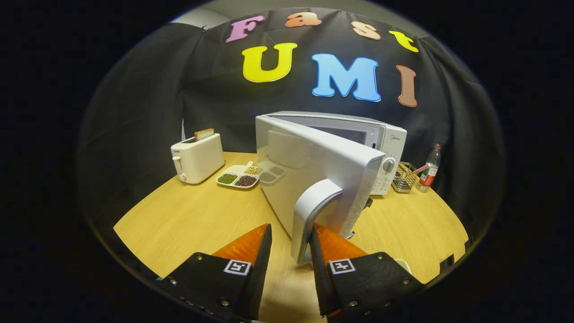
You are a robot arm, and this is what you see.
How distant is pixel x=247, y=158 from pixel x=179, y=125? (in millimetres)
568
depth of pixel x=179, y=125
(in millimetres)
709
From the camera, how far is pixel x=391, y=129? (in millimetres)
285
